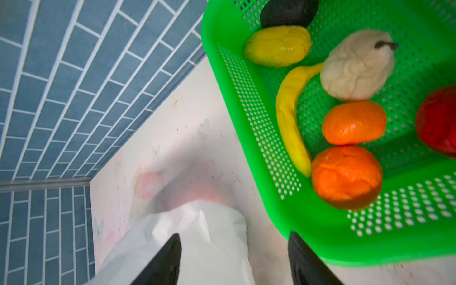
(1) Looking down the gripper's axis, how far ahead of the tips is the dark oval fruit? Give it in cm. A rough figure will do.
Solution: 23 cm
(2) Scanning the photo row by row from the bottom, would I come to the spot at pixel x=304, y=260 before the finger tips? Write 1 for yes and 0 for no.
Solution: 1
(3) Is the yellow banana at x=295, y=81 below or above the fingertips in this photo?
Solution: Above
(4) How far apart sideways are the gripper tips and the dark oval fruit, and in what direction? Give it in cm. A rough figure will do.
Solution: 8 cm right
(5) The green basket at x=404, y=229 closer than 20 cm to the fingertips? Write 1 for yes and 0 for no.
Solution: 1
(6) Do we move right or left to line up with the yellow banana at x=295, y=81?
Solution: Right
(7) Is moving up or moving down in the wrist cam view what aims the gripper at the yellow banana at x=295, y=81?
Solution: Up
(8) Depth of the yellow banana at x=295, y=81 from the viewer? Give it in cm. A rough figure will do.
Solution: 24 cm
